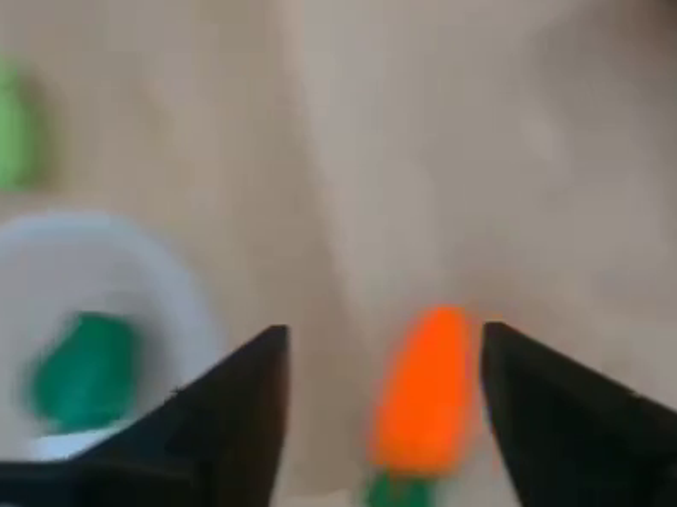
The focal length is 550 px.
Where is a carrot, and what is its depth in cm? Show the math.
Position in the image: (426, 390)
Edge pixels: (377, 409), (470, 425)
Size in the image = √((470 − 377)² + (425 − 409)²) = 94 px
Physical size ≈ 3.8 cm
Distance from the camera = focal length × physical size ÷ size in the image = 550 × 3.8 ÷ 94 = 22.2 cm
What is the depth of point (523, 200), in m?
0.24
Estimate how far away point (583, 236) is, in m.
0.24
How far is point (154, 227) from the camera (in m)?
0.28
